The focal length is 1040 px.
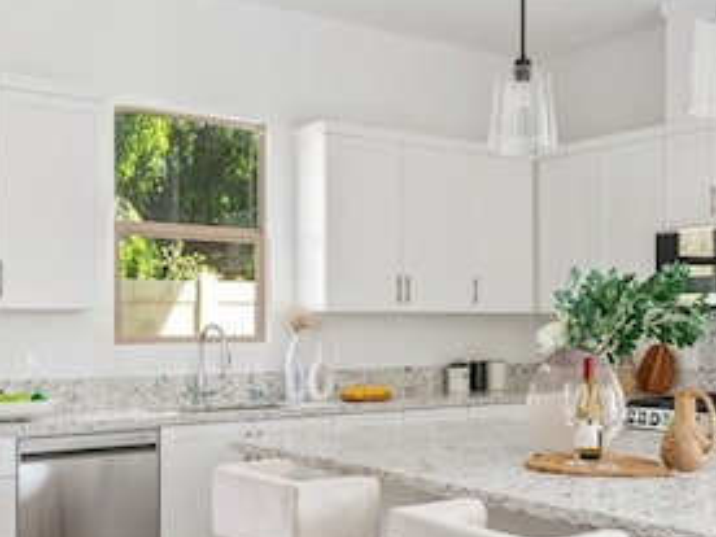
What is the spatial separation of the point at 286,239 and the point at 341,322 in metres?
0.54

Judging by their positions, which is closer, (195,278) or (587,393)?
(587,393)

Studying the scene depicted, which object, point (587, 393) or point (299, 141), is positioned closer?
point (587, 393)

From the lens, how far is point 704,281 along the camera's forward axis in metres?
5.03

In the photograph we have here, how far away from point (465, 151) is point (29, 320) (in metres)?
2.53

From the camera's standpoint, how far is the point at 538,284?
244 inches

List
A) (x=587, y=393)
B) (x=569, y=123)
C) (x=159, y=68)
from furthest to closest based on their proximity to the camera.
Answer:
(x=569, y=123)
(x=159, y=68)
(x=587, y=393)

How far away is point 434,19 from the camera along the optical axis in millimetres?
5804

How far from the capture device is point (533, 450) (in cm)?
302

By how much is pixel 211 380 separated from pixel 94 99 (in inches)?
56.8

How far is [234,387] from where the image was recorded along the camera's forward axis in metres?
5.36

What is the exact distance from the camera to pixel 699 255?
5.07 meters

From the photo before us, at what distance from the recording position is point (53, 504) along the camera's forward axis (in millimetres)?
4219

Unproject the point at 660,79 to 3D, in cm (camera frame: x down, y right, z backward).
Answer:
(-106, 171, -588)

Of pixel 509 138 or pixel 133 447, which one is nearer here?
pixel 509 138

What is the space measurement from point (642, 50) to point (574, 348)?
360 cm

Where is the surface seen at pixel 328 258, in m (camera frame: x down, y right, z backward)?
(-0.05, -0.15, -5.44)

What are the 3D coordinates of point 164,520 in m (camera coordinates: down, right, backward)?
(1.09, -0.83, -4.48)

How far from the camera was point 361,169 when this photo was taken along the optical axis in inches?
219

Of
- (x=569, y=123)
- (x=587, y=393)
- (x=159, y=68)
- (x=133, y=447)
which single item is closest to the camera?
(x=587, y=393)

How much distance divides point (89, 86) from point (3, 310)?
45.3 inches

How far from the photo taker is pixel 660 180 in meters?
5.35

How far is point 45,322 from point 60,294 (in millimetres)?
257
